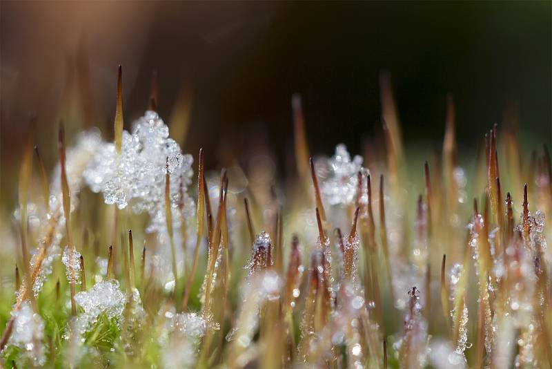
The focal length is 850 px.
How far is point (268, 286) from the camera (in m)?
0.047
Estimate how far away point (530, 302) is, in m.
0.046
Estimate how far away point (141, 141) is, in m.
0.054
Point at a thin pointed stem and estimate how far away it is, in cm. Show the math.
Pixel: (66, 211)
Endpoints: (59, 124), (74, 316)
Span in pixels = sqrt((74 - 59)^2 + (316 - 124)^2) = 193 px
Actual span ≈ 1.1 cm
Depth = focal length * actual span / span in pixels = 850 * 1.1 / 193 = 4.8 cm
